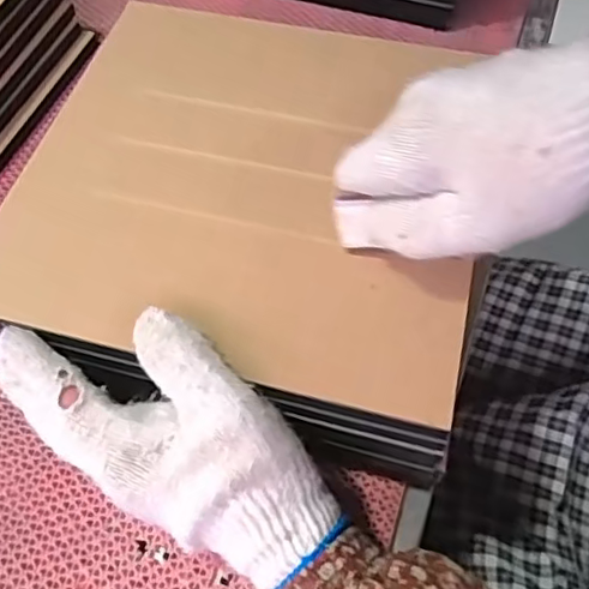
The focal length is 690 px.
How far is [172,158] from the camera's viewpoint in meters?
0.373

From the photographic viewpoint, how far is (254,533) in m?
0.299

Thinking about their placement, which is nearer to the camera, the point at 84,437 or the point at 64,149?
the point at 84,437

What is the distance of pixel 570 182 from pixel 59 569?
299 mm

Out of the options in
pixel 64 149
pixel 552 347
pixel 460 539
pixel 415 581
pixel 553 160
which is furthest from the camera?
pixel 552 347

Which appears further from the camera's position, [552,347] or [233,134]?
[552,347]

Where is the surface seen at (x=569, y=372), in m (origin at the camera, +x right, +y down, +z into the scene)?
(0.196, 0.055, 0.503)

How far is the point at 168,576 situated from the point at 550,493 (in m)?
0.229

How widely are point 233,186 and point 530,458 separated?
0.813 feet

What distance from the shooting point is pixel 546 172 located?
264 mm

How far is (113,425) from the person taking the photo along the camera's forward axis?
0.998 feet

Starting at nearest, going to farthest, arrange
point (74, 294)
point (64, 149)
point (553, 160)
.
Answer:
point (553, 160), point (74, 294), point (64, 149)

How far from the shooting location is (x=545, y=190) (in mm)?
267

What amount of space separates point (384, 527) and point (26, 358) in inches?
7.68

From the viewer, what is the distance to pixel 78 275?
1.116 feet

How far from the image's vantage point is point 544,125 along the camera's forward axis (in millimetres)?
260

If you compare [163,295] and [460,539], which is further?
[460,539]

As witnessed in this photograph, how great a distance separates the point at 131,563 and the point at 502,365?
0.992ft

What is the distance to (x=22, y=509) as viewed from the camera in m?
0.363

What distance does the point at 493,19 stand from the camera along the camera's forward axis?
551 mm

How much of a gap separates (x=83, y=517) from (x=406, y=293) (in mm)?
202

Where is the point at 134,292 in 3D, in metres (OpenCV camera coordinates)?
(-0.079, -0.001, 0.336)

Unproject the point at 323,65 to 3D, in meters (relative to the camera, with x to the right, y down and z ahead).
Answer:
(0.017, -0.138, 0.407)
